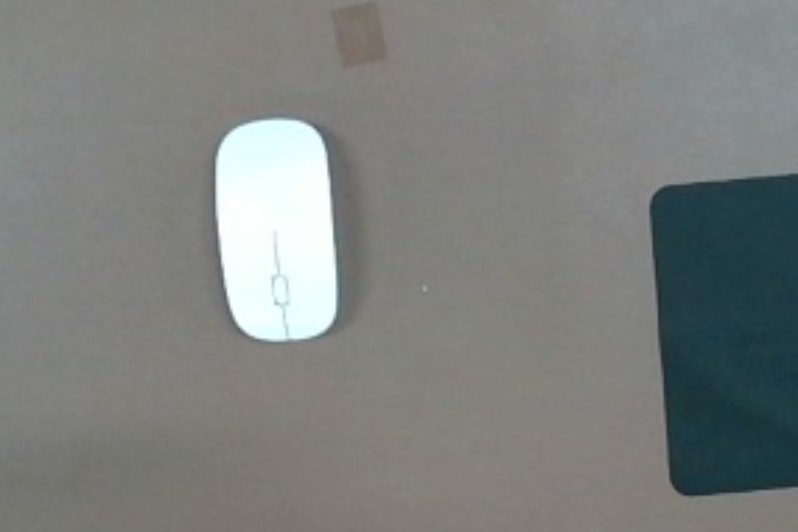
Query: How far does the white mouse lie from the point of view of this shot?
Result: The camera is 54.9 centimeters from the white mouse.
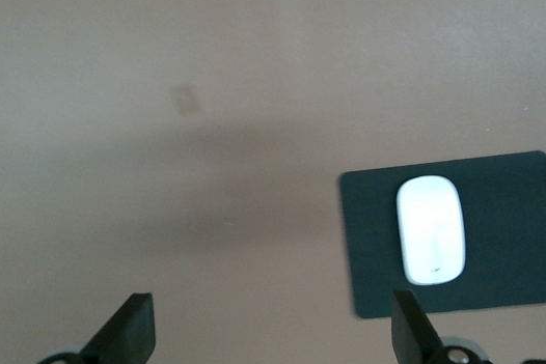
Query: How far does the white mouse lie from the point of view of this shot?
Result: The camera is 40.6 centimeters from the white mouse.
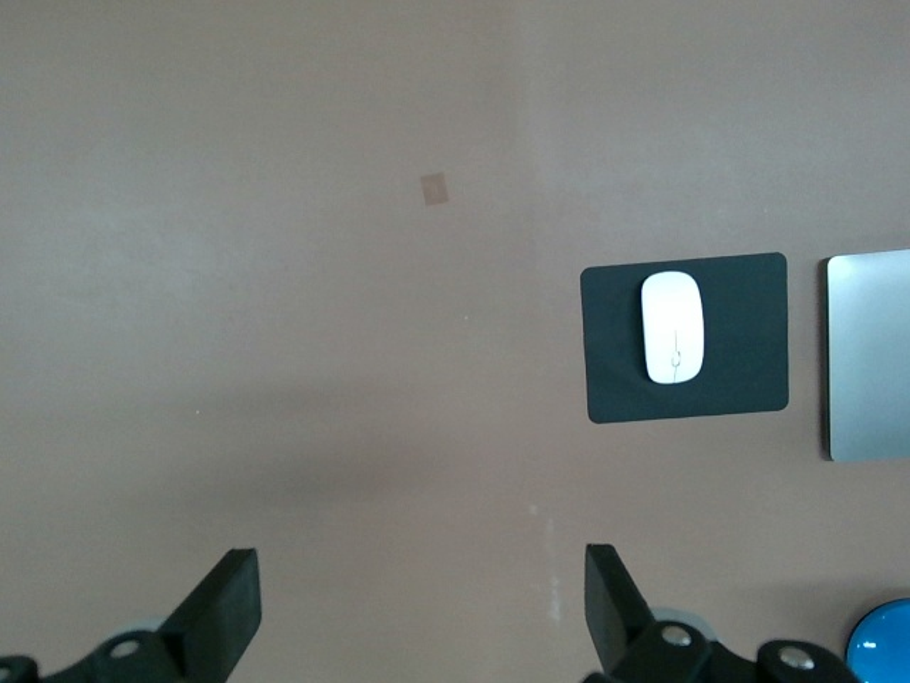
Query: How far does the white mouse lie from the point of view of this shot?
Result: The camera is 55.4 centimeters from the white mouse.
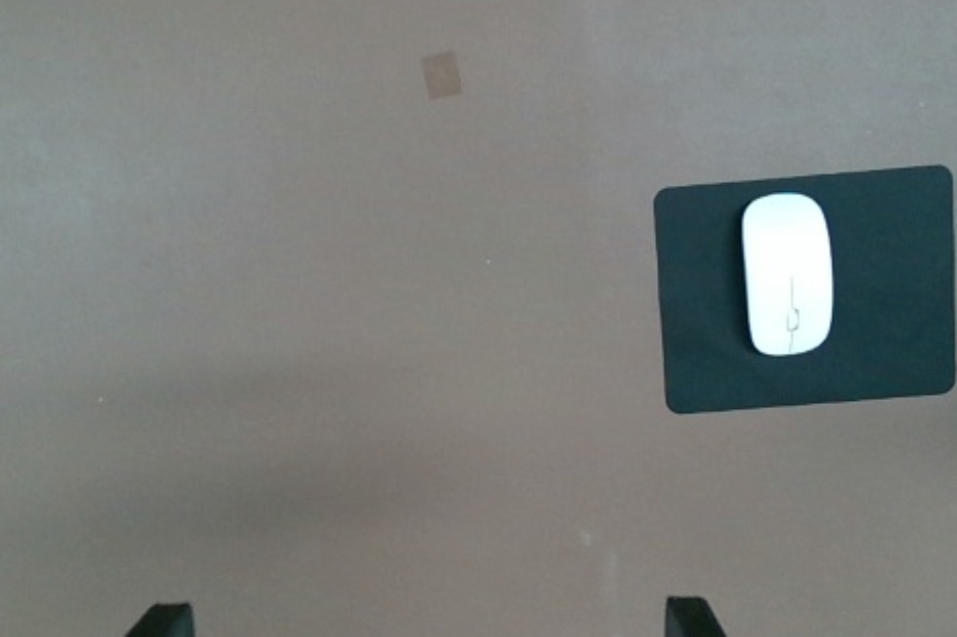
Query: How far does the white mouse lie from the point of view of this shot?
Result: The camera is 55.1 centimeters from the white mouse.
